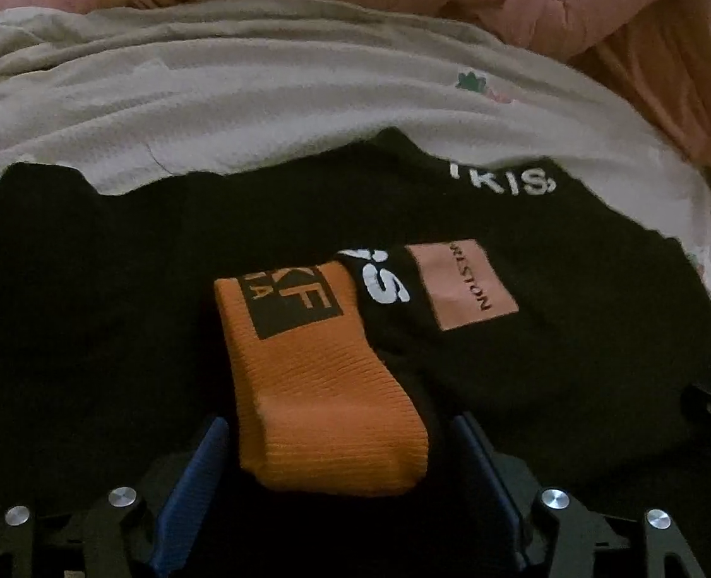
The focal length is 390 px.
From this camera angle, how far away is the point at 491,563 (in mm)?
67

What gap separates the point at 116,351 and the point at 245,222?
3.08 inches

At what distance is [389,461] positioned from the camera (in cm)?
9.7

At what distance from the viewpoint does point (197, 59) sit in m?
0.288

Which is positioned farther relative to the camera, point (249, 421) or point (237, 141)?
point (237, 141)

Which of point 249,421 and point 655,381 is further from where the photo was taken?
point 655,381

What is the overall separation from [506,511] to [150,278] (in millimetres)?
137

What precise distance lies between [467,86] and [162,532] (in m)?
0.405

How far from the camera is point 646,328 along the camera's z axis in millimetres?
171

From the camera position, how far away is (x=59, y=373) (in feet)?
0.331

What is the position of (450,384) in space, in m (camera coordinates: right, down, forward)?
(0.032, 0.032, 0.127)

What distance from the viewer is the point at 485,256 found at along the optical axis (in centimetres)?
18.2

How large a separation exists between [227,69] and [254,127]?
0.108 metres

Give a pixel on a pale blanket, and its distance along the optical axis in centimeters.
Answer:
[210,92], 23.7 centimeters

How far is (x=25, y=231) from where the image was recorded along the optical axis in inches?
4.01

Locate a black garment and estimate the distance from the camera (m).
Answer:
(84, 326), 0.112 m

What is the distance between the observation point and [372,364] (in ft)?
0.409

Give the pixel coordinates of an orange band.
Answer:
[325, 390]

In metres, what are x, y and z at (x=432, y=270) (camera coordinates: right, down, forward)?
(0.034, -0.009, 0.167)
